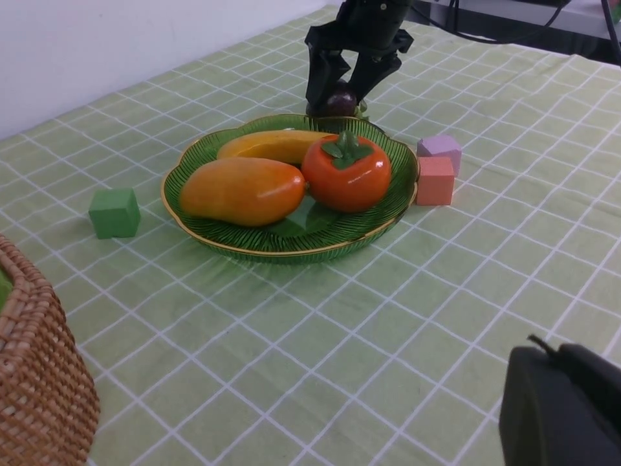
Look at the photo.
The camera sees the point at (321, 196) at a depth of 21.8 in.
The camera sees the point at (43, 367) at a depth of 12.9 in.
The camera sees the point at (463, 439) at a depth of 14.9 in.
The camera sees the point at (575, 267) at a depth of 20.2 in.
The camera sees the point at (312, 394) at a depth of 16.2 in.
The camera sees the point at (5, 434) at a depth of 12.2 in.
